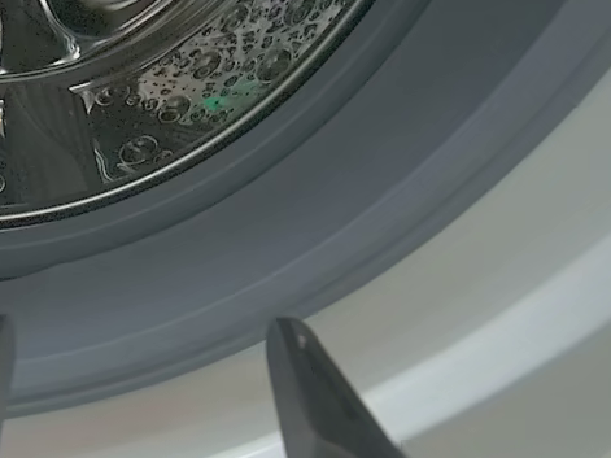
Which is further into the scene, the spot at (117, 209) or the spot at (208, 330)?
the spot at (117, 209)

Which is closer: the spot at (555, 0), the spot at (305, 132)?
the spot at (555, 0)

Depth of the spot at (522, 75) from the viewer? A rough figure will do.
approximately 16 cm

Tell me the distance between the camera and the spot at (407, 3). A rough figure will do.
approximately 18 cm

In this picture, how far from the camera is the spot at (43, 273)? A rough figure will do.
approximately 20 cm

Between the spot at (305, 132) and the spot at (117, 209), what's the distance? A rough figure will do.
approximately 7 cm

